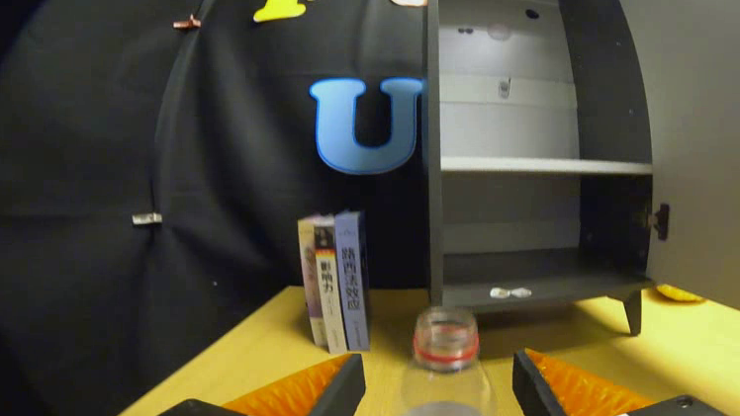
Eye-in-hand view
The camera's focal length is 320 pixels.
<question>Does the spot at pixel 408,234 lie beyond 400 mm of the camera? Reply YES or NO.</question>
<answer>YES</answer>
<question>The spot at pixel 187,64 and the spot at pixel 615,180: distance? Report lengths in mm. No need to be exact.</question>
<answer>1216</answer>
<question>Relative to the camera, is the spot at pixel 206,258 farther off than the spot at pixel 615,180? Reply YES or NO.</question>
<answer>YES</answer>
